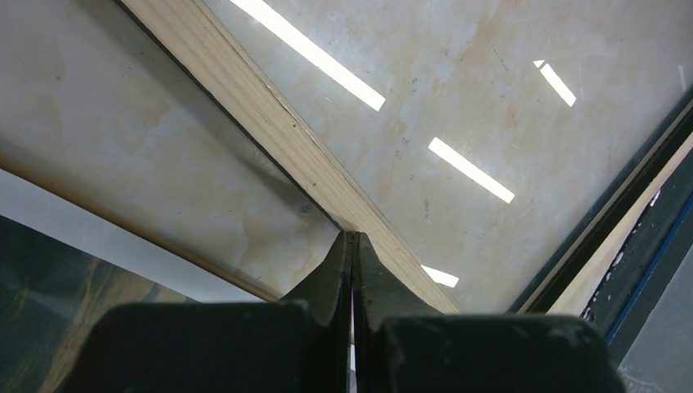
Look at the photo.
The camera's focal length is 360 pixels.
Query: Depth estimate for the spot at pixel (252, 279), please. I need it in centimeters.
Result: Approximately 15.5 centimeters.
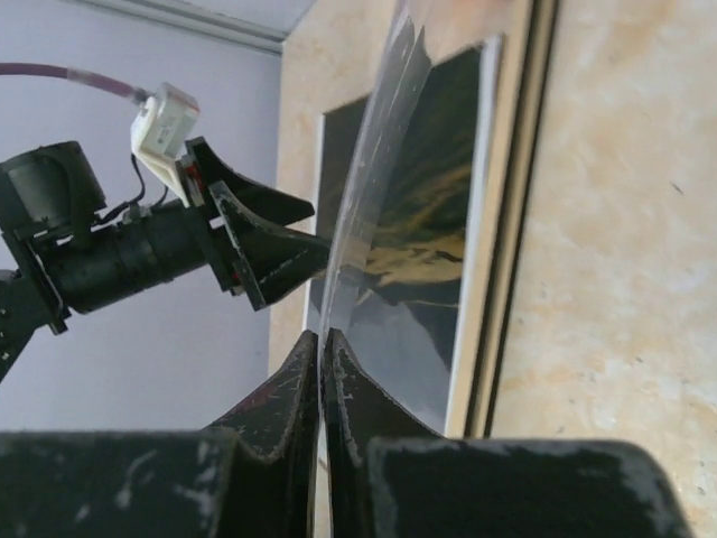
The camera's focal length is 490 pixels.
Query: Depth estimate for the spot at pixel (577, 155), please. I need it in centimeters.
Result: Approximately 28.6 centimeters.
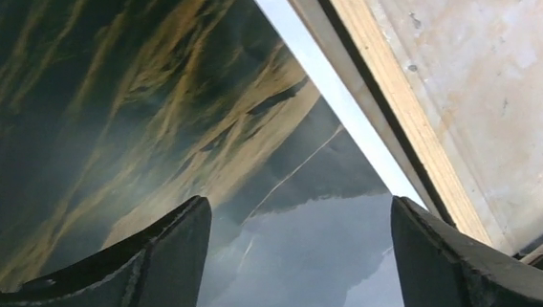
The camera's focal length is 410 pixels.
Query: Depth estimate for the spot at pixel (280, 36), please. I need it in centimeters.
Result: Approximately 20.7 centimeters.
